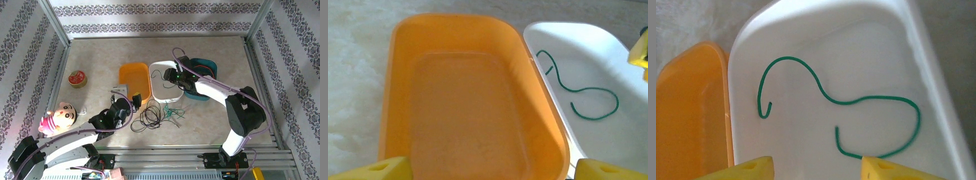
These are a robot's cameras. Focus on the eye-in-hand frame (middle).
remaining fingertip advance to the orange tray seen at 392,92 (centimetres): 12
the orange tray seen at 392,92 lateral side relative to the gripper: left
